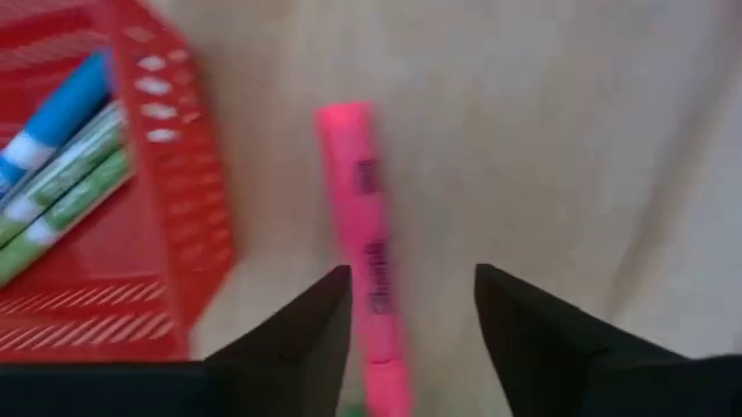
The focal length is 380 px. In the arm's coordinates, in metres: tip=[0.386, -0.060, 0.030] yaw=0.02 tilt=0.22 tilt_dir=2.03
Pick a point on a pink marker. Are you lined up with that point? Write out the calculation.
Pink marker: at (370, 289)
Going straight down, the gripper lands at: (409, 247)
Offset right in the picture ≈ -0.015 m
Offset up in the picture ≈ -0.015 m
Picture right, in the arm's axes = (cos(yaw), sin(yaw)) = (cos(0.02), sin(0.02)) = (1.000, 0.020)
Picture up, in the arm's axes = (-sin(yaw), cos(yaw)) = (-0.020, 1.000)
Move = offset right * picture right + offset up * picture up = -0.015 * (1.000, 0.020) + (-0.015) * (-0.020, 1.000) = (-0.015, -0.015) m
New position = tip + move = (0.386, -0.060) + (-0.015, -0.015) = (0.371, -0.075) m
Distance to move = sqrt((-0.015)^2 + (-0.015)^2) = 0.021 m
Lined up (within 0.02 m)? 0.021 >= 0.02, so no
